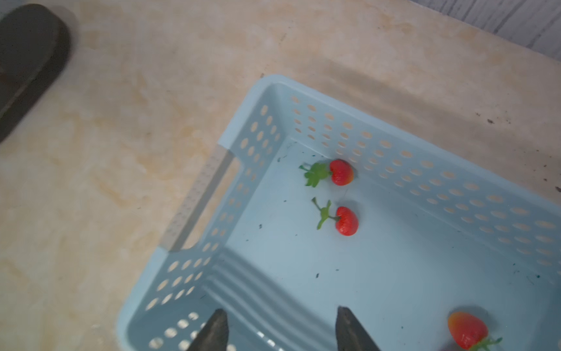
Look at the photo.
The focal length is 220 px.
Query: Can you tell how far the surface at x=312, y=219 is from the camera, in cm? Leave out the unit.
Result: 21.7
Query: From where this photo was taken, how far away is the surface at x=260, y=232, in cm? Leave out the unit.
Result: 22.4
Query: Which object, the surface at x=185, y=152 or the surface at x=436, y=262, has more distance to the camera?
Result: surface at x=185, y=152
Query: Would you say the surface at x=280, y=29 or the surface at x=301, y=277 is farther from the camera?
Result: surface at x=280, y=29
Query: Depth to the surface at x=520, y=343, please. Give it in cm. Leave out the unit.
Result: 17.0
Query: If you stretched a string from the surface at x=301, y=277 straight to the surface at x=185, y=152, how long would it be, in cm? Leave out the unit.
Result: 18.5
